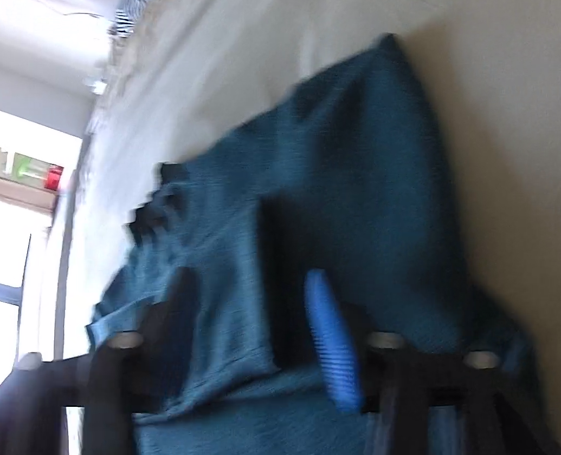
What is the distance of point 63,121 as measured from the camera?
1870 mm

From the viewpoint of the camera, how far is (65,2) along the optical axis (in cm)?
131.3

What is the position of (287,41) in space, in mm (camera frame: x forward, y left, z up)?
(271, -9, 168)

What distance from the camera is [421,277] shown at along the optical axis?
13.8 cm

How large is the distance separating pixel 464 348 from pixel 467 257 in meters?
0.041

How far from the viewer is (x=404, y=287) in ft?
0.471

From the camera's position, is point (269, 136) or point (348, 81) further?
point (269, 136)

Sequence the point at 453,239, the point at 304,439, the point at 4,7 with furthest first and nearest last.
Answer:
1. the point at 4,7
2. the point at 304,439
3. the point at 453,239

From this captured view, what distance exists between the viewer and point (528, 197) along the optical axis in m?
0.115

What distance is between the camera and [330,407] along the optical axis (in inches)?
6.40

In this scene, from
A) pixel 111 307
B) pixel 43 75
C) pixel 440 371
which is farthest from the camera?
pixel 43 75

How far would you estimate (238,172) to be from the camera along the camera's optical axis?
10.39 inches

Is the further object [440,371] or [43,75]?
[43,75]

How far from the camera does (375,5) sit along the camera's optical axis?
197mm

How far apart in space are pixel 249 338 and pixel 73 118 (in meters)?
2.397

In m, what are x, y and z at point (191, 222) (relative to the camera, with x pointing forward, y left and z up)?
(0.304, 0.082, 0.004)

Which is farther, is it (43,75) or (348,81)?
(43,75)

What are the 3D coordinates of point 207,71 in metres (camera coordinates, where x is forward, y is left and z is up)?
(0.385, 0.091, 0.198)

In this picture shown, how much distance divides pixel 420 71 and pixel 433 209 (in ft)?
0.279

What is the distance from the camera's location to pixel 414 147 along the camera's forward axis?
15.3cm

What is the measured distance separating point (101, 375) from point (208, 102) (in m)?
0.351

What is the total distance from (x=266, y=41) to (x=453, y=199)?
0.249 metres

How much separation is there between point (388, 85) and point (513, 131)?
76 millimetres
